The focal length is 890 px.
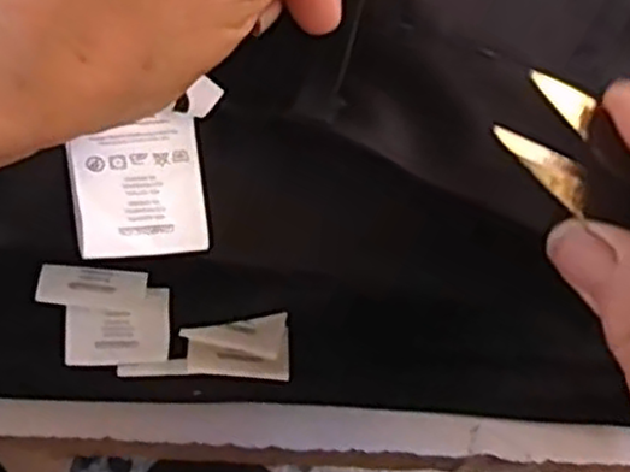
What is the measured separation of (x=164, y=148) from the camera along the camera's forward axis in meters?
0.249

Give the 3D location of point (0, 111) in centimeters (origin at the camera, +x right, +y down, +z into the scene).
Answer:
(-6.7, -2.7, 18.7)

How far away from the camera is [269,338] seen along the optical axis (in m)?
0.310

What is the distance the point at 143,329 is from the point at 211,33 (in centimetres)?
13.1

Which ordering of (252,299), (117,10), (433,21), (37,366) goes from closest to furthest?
(117,10), (433,21), (252,299), (37,366)

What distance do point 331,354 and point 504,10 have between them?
0.139 m

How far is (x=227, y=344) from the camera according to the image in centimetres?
30.7

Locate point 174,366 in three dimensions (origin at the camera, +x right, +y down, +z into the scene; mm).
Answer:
(-48, 45, 301)

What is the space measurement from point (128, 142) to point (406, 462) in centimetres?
17.7

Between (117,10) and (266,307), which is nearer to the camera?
(117,10)

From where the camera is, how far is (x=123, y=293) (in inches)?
11.62

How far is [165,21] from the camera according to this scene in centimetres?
18.9

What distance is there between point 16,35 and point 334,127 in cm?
8.7

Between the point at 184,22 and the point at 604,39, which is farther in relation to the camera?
the point at 604,39

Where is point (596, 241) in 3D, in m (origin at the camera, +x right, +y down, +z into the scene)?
(0.062, 0.001, 0.198)

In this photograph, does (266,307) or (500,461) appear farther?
(500,461)

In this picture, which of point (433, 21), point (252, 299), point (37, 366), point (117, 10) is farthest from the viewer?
point (37, 366)

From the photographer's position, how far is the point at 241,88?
244mm

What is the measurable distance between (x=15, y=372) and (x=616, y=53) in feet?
0.802

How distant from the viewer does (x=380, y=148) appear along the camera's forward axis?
237 millimetres

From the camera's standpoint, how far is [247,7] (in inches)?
7.86

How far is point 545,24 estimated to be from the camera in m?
0.250

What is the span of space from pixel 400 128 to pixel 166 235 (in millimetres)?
71
